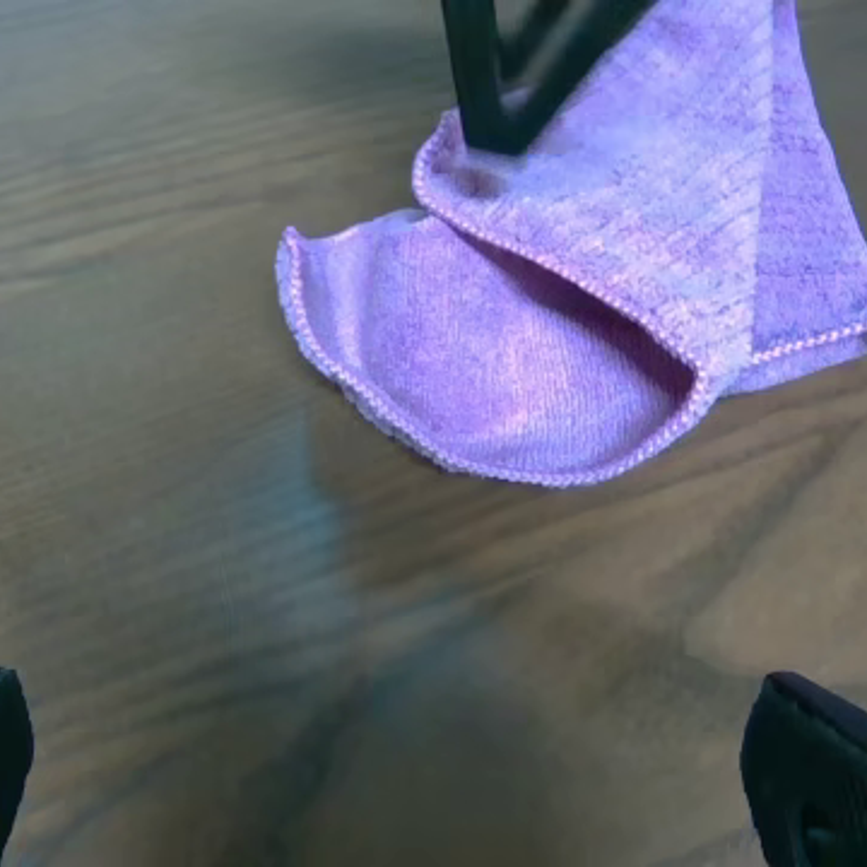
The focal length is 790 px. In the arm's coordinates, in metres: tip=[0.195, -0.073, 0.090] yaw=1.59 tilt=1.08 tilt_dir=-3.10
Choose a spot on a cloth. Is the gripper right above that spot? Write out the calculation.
Cloth: at (627, 275)
Going straight down, the gripper lands at: (395, 841)
Error right in the image ≈ 0.073 m
Error up in the image ≈ 0.154 m
Image right, in the arm's axes = (cos(yaw), sin(yaw)) = (cos(1.59), sin(1.59)) = (-0.019, 1.000)
Image up, in the arm's axes = (-sin(yaw), cos(yaw)) = (-1.000, -0.019)
Move = error right × image right + error up × image up = 0.073 × (-0.019, 1.000) + 0.154 × (-1.000, -0.019) = (-0.155, 0.070) m
Target = tip + move = (0.195, -0.073) + (-0.155, 0.070) = (0.040, -0.003) m
Length of the move = √((-0.155)² + 0.070²) = 0.170 m
Lined up (within 0.02 m)? 0.170 ≥ 0.02, so no
